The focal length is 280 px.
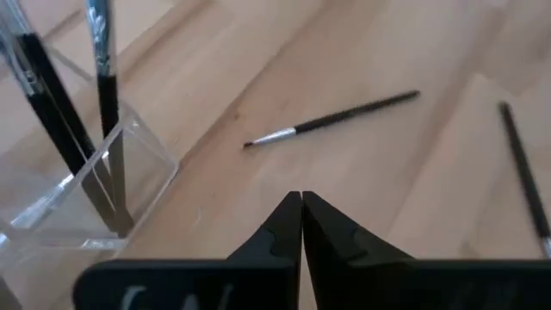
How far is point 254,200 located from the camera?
183 millimetres

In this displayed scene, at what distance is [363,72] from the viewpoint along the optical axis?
223 millimetres

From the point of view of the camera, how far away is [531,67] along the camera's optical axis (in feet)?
0.796

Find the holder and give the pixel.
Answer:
[86,194]

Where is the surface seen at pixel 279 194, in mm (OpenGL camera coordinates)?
(1, -24, -186)

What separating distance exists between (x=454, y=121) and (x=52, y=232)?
0.942 feet

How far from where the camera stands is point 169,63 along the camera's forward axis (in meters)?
0.209

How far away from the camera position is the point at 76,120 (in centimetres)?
12.8

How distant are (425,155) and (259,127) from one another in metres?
0.125

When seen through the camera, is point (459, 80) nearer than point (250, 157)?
No

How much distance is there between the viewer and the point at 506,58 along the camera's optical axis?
9.58 inches

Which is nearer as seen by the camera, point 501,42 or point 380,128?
point 380,128

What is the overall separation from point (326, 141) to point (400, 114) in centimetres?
6.5

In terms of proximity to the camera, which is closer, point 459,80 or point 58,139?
point 58,139

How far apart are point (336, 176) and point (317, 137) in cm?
3.1

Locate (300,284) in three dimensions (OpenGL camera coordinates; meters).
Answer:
(0.014, -0.078, -0.170)

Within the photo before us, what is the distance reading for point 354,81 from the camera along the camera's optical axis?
0.721 ft

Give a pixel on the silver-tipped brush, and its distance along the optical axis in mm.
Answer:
(331, 120), 207 mm

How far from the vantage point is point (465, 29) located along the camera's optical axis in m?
0.249
